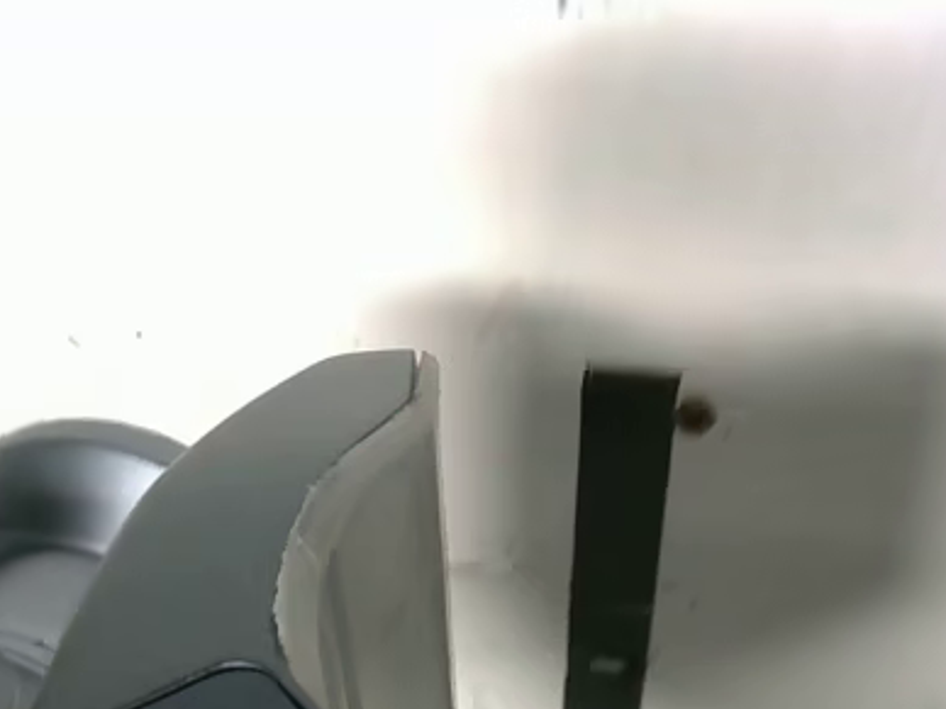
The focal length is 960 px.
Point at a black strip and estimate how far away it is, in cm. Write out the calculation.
Pixel: (625, 546)
Endpoints: (573, 551), (658, 557)
Apparent span = √((658 - 573)² + (557 - 551)²) = 85 px
True span ≈ 2.0 cm
Distance = focal length · true span / apparent span = 960 · 2.0 / 85 = 22.6 cm
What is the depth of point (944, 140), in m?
0.167
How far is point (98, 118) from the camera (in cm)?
19.4
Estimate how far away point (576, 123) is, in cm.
17.7
